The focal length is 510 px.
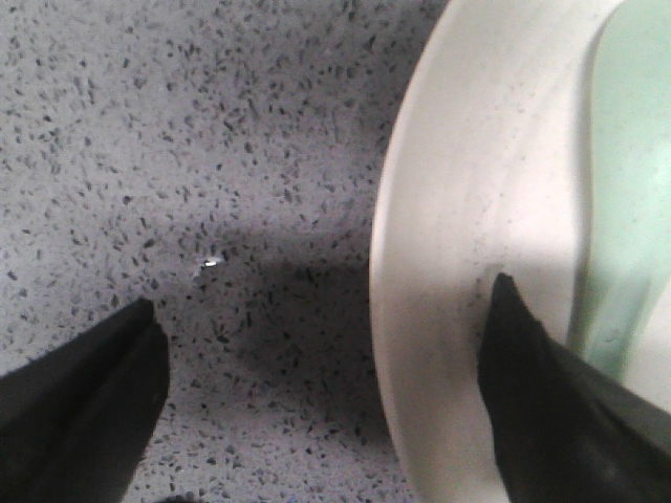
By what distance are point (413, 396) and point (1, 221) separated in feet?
0.385

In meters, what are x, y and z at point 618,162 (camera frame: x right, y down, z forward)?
(0.066, -0.015, 0.122)

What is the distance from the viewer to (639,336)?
0.129 meters

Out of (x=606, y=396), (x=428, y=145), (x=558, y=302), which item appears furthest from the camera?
(x=558, y=302)

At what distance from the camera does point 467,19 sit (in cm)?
10.3

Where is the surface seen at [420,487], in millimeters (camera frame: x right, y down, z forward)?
(18, 54, 108)

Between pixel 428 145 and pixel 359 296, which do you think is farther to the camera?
pixel 359 296

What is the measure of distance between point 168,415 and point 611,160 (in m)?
0.130

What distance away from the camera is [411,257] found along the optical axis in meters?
0.111

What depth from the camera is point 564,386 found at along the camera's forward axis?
8.1 cm

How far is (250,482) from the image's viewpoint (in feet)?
0.459

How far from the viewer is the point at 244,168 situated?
0.135 meters

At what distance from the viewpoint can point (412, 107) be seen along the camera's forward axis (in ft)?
0.338

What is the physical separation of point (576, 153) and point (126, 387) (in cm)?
11.1

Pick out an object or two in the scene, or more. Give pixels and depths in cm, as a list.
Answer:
- spoon (634,157): 12.1 cm

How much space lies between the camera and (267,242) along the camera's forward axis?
0.136 m

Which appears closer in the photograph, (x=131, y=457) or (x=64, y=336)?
(x=131, y=457)
